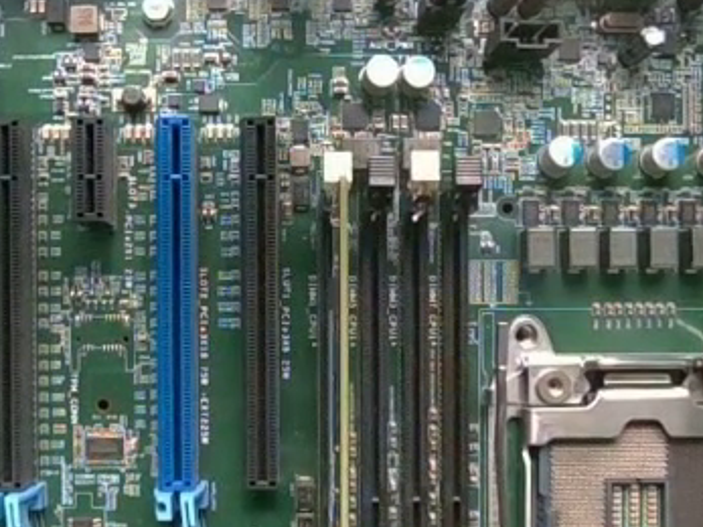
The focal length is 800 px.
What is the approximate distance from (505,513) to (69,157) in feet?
0.46

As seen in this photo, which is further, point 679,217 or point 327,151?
point 679,217

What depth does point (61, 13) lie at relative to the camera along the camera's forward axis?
20.1cm

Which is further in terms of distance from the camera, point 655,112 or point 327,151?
point 655,112

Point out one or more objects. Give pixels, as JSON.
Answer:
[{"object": "ram", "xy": [343, 410]}]

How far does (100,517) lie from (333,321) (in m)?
0.08

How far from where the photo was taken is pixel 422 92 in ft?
0.67

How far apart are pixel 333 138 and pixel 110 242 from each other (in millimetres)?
62

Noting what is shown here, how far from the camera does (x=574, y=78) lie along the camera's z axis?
0.21 meters

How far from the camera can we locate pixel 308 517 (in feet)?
0.64

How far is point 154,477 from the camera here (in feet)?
0.64

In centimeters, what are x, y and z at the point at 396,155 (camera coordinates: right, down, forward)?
(1.1, -2.7, 20.5)

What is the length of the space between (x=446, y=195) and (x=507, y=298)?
31mm

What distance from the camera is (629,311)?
21.0 centimetres

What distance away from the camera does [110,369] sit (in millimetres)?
195

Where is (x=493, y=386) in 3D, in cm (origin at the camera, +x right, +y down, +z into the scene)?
(3.5, 3.1, 20.0)

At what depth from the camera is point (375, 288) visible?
0.20 m
